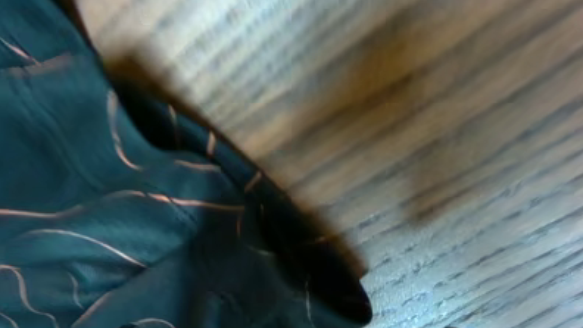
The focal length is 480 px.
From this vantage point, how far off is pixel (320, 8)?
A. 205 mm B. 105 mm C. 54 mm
B.
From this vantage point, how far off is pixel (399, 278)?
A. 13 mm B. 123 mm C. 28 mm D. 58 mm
B.
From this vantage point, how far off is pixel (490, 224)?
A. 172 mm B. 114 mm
B.
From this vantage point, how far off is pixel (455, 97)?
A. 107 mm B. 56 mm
A.
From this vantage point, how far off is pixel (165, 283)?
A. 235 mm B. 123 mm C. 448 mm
B.
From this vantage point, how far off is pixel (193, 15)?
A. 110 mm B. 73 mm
A.
